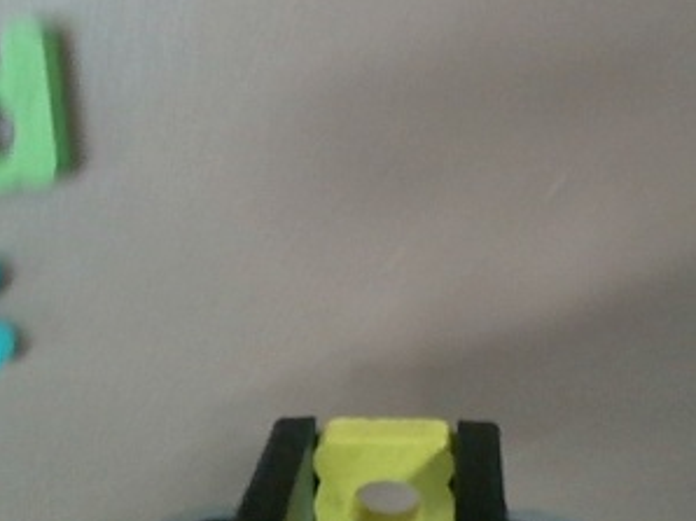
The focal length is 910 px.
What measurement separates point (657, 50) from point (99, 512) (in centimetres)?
15.7

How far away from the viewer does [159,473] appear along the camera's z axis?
0.210 m

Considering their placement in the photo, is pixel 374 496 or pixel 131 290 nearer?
pixel 374 496

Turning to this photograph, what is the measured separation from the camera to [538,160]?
0.605 ft

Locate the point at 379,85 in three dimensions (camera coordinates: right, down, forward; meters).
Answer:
(0.007, -0.036, 0.183)

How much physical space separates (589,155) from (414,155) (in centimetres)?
3.7

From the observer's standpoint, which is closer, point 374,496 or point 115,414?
point 374,496

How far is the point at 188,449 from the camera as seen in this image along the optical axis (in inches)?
8.17

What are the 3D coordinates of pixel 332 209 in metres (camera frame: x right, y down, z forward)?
(-0.003, -0.011, 0.191)

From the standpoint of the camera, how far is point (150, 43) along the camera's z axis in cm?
18.5

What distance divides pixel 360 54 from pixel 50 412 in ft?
0.336

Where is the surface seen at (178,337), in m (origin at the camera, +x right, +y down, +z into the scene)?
(-0.035, 0.016, 0.201)

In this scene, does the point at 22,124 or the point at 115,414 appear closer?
the point at 22,124

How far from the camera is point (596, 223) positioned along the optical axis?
18.7 cm

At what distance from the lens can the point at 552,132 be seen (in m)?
0.183

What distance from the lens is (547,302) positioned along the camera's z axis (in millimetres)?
192

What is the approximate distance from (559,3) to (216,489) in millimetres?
128

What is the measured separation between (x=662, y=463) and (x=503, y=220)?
0.217ft

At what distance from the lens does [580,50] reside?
0.583ft

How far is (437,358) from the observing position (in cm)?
19.8

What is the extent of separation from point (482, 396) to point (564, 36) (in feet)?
0.260
